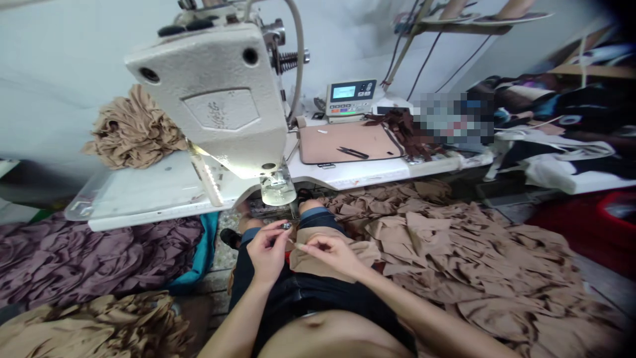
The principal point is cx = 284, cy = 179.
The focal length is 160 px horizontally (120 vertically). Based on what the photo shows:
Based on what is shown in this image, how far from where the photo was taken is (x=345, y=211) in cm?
92.8

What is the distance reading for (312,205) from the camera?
57.1 cm

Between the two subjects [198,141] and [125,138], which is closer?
[198,141]

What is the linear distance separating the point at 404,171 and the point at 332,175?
205 millimetres

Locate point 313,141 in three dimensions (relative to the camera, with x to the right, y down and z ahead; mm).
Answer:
(100, -175, 545)

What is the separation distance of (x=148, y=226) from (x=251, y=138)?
1222mm

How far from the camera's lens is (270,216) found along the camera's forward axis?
3.833 ft

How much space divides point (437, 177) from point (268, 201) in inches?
56.55

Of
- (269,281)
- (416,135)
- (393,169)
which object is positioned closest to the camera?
(269,281)

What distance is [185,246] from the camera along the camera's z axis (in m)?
1.096

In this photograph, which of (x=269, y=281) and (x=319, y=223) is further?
(x=319, y=223)

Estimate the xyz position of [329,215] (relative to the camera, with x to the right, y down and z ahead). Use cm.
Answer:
(15.3, 16.6, 53.3)

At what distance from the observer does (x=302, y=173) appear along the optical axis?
479 mm

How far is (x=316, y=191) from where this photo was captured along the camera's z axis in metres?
1.156

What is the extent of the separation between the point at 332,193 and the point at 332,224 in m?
0.778

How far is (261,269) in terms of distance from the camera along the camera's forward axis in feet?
0.985

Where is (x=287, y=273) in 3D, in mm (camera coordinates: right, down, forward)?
(7, 377, 472)

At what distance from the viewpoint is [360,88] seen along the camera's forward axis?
0.521 m

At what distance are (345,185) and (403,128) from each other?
32.3cm

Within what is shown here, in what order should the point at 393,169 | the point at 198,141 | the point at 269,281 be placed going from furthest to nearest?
the point at 393,169
the point at 269,281
the point at 198,141

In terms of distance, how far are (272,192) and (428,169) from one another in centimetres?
46.4

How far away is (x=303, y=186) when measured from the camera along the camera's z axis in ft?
4.041
